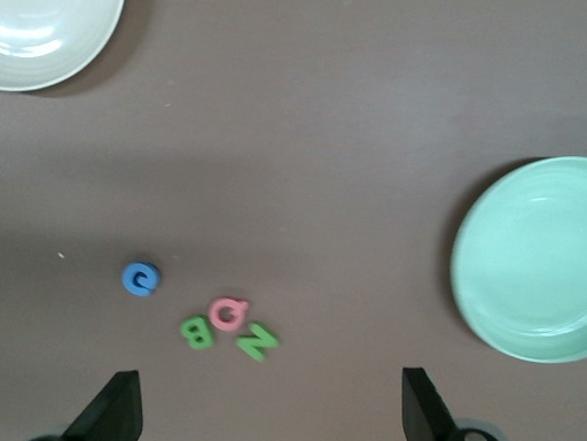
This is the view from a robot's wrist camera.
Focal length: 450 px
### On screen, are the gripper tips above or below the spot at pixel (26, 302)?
Below.

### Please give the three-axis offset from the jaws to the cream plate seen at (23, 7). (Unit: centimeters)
22.4 to the left, 21.1 up, 23.9 forward

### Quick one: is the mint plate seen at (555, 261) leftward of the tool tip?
No.

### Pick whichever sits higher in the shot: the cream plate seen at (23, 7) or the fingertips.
The cream plate seen at (23, 7).

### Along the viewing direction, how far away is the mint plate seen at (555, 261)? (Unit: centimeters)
43.2

